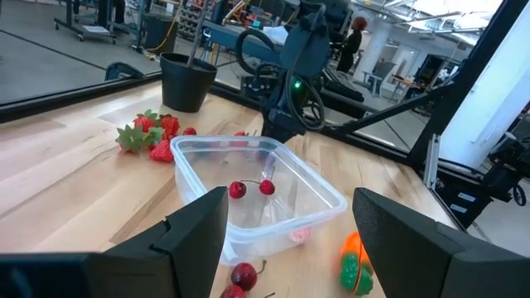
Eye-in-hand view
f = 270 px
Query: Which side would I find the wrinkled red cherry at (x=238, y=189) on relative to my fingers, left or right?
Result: Left.
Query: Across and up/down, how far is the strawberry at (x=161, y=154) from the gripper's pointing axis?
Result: 6.3 in left, 3.0 in down.
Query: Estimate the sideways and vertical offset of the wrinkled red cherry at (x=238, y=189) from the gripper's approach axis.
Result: 1.9 in left, 4.4 in down.
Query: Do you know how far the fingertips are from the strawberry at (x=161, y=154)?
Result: Approx. 12.2 in.
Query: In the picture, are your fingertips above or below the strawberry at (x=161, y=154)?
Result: Below.
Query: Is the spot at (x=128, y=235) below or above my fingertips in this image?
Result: Below.
